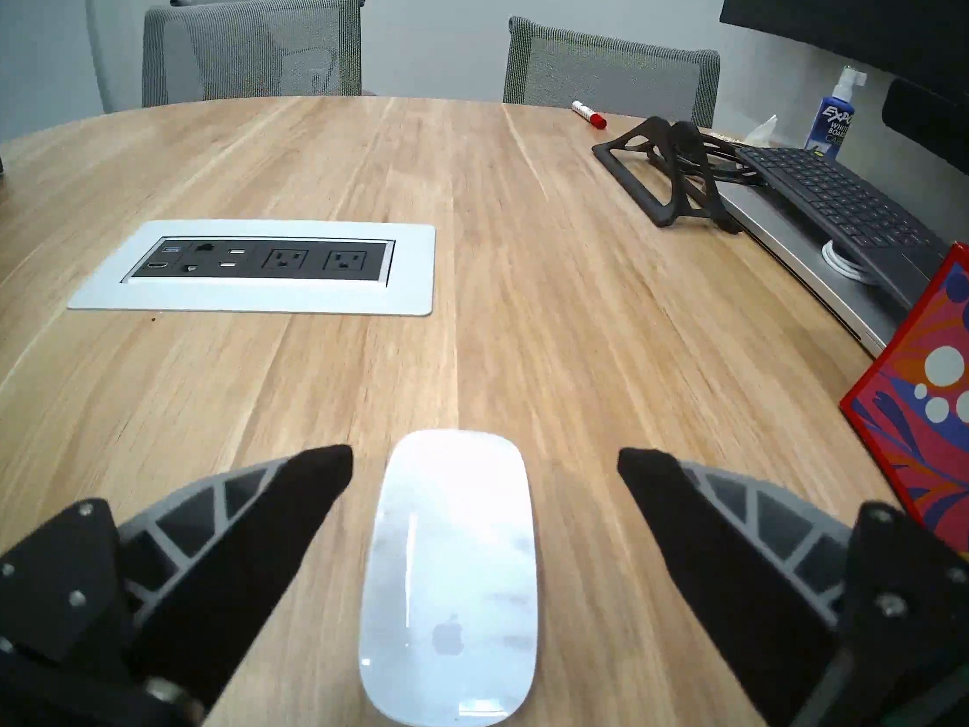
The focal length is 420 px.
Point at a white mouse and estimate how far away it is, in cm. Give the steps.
Position in the image: (449, 589)
Opposite edges: (365, 575), (537, 584)
Span in pixels = √((537 - 365)² + (584 - 575)²) = 172 px
Actual span ≈ 5.7 cm
Depth = focal length · actual span / span in pixels = 420 · 5.7 / 172 = 13.9 cm
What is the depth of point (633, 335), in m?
0.27
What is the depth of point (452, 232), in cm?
34.9
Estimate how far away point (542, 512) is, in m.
0.17
